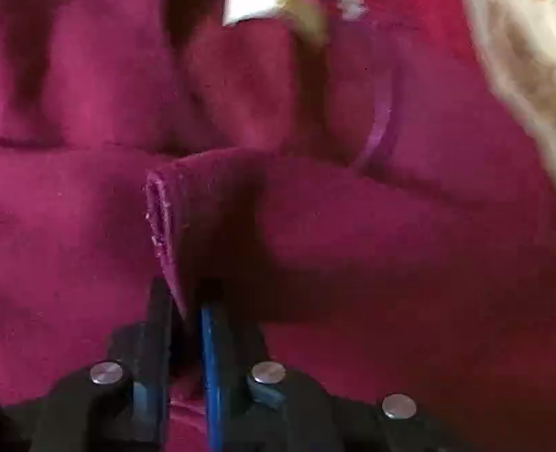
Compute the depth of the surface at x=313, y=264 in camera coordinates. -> approximately 13.5 cm
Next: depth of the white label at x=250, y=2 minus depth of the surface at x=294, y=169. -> approximately 2.3 cm
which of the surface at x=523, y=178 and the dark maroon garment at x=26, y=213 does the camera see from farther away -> the surface at x=523, y=178
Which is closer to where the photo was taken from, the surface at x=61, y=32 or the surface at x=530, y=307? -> the surface at x=61, y=32
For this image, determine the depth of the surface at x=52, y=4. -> approximately 12.5 cm
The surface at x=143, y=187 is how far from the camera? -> approximately 12.2 cm
